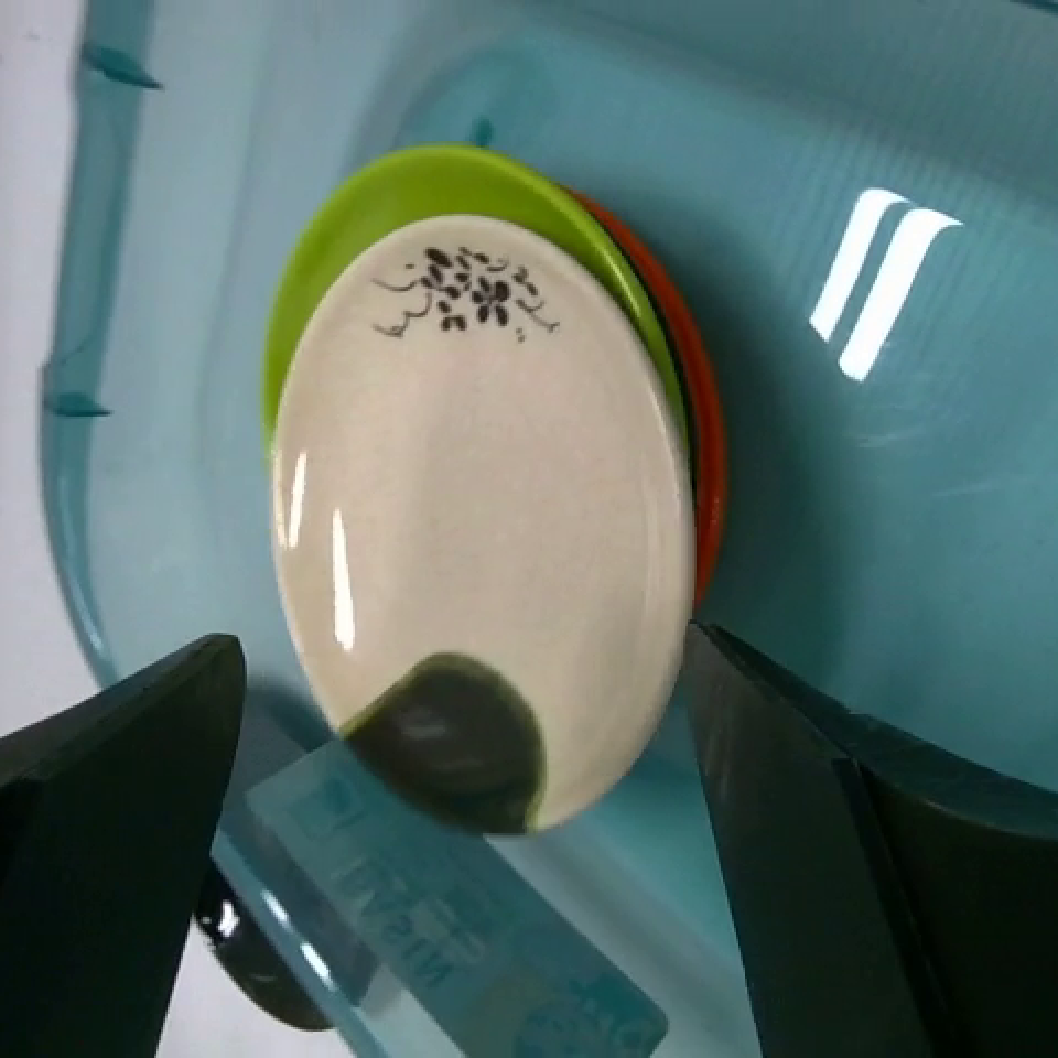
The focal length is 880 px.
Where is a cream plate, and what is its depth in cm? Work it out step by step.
Position in the image: (486, 541)
Opposite edges: (469, 218), (495, 832)
Span in pixels = √((495 − 469)² + (832 − 218)²) = 615 px
Actual span ≈ 14.4 cm
Depth = focal length × actual span ÷ span in pixels = 880 × 14.4 ÷ 615 = 20.6 cm
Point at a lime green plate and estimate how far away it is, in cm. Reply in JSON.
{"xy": [413, 186], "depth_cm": 20.9}
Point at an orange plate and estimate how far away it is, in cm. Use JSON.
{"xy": [706, 417], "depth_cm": 18.6}
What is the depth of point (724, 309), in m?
0.206
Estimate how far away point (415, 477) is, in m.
0.224
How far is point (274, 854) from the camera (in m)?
0.234
